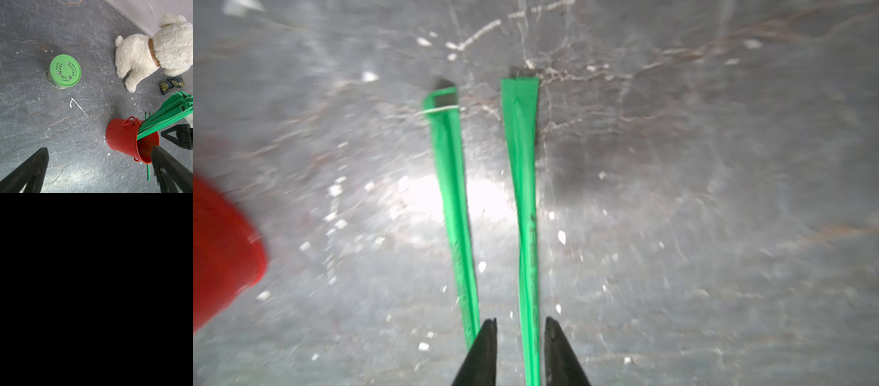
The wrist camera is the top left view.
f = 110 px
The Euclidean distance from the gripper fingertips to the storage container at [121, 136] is 197 mm.
